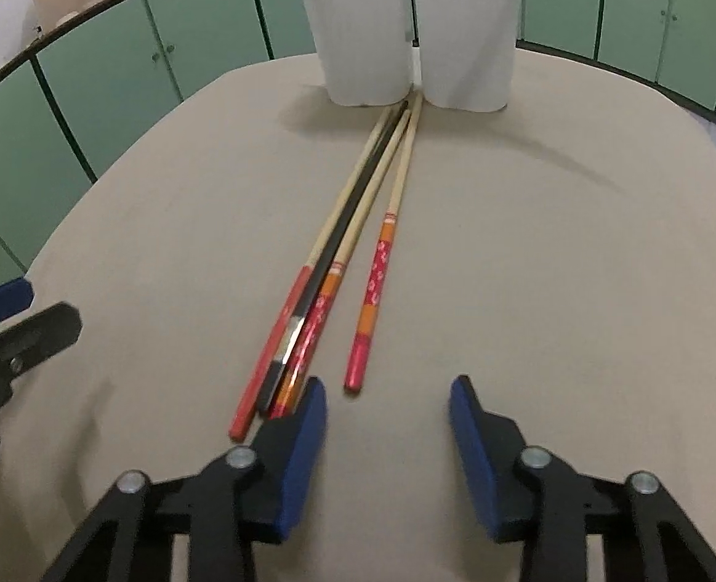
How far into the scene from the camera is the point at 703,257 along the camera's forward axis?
0.446 feet

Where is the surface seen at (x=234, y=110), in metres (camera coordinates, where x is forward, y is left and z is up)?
(0.317, 0.120, 0.171)

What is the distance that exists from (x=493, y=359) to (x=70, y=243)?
1.029ft

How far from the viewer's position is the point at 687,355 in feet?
0.36

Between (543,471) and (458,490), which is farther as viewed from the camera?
(458,490)

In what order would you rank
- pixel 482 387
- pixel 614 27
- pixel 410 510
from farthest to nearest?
pixel 614 27, pixel 482 387, pixel 410 510

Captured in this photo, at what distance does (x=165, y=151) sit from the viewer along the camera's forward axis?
0.29 m

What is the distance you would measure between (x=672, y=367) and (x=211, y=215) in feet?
0.82

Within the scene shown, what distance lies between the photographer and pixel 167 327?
166 mm

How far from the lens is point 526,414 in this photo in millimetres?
115

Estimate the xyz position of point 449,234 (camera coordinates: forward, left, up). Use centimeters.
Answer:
(17.2, -4.3, 2.7)

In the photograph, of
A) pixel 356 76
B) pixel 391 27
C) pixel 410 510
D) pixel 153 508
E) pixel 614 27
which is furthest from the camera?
pixel 614 27

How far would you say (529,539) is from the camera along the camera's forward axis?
57 millimetres

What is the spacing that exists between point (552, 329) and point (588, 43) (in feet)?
7.33

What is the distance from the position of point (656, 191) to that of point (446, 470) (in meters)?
0.20

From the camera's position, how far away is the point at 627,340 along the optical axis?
4.82 inches

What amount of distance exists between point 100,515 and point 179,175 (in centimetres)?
25.7

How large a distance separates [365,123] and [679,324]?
0.23 m

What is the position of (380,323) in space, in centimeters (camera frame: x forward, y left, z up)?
(14.9, -0.9, -1.3)

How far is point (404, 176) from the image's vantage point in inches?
7.95

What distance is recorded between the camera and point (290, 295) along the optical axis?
16.2 centimetres

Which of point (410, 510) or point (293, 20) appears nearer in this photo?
point (410, 510)
